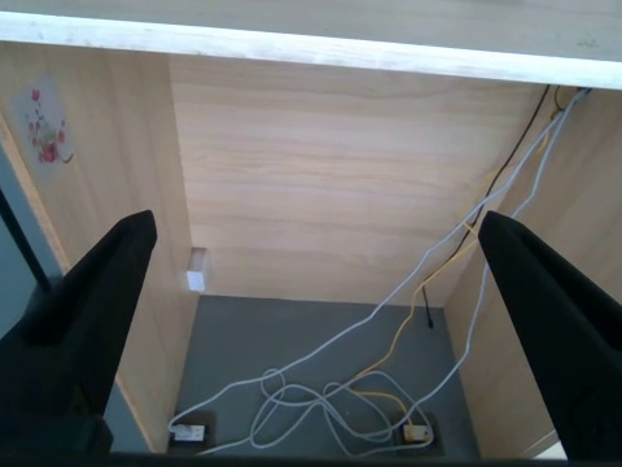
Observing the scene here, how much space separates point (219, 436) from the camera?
995mm

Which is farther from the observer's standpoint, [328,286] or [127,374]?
[328,286]

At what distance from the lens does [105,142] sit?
51.5 centimetres

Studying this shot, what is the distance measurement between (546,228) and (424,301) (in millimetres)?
463

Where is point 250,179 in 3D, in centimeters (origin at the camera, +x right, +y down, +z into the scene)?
(-13.2, -11.5, 95.4)

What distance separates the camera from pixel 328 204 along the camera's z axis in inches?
39.84

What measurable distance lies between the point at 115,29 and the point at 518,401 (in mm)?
973

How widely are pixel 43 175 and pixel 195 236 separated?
705 millimetres

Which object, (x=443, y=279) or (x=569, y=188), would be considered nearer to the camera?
(x=569, y=188)

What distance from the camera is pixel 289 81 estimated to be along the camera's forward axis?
0.80 metres

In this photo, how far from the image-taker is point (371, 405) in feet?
3.54

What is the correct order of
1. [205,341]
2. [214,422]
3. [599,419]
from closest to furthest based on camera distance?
[599,419]
[214,422]
[205,341]

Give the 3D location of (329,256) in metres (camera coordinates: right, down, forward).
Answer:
(0.048, 0.062, 1.135)

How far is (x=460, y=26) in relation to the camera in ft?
0.94

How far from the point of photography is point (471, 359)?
1.12 m

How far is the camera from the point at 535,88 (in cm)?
82.4

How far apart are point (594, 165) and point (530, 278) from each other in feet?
2.57
